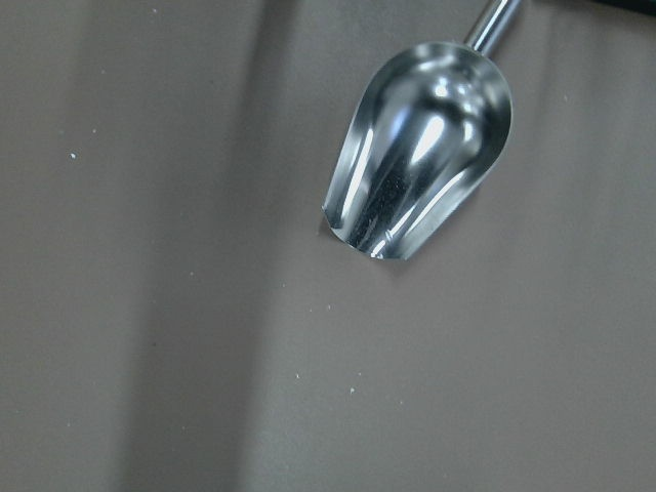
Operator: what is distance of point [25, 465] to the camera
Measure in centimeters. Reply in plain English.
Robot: Roughly 35 cm.
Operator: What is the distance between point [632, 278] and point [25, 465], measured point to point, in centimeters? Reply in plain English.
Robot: Roughly 47 cm.
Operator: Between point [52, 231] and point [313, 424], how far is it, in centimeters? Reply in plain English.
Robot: They're about 24 cm apart.
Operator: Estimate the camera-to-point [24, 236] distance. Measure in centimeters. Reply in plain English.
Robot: 34 cm or so.
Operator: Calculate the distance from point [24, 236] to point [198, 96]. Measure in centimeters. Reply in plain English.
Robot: Close to 16 cm.
